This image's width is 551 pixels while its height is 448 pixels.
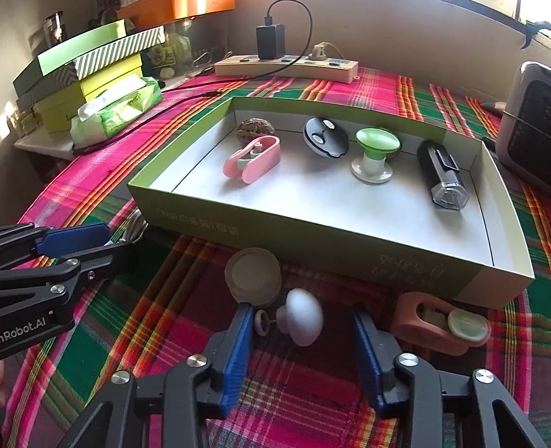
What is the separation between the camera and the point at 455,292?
11.0cm

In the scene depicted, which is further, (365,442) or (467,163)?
(467,163)

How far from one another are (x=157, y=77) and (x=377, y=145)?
0.564 m

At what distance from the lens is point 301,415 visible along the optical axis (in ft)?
0.299

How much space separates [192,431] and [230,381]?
0.025 meters

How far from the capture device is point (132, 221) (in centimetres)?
16.7

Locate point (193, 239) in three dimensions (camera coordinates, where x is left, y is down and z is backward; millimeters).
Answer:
(52, 10, -163)

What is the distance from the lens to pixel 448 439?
0.229 feet

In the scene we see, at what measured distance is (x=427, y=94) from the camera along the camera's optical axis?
0.352m

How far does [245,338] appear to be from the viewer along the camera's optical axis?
9.3cm

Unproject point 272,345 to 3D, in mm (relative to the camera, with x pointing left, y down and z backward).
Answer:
(2, 57, -115)

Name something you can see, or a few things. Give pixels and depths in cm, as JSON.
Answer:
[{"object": "pink clip", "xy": [254, 157], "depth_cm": 19.9}, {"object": "green-walled box", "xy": [344, 235], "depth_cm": 11.2}, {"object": "green-topped knob", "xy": [376, 149], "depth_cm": 16.6}, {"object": "white mushroom-shaped knob", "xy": [303, 316], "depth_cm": 10.5}, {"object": "black-and-white disc", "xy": [325, 138], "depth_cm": 20.2}, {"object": "black cylinder", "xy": [443, 175], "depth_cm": 16.0}]

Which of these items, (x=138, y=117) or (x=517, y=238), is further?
(x=138, y=117)

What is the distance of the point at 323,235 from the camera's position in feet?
0.384

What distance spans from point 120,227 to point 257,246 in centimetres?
11.8

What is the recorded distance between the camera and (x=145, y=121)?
309 millimetres

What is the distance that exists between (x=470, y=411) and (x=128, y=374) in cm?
10.6

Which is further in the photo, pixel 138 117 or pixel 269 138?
pixel 138 117
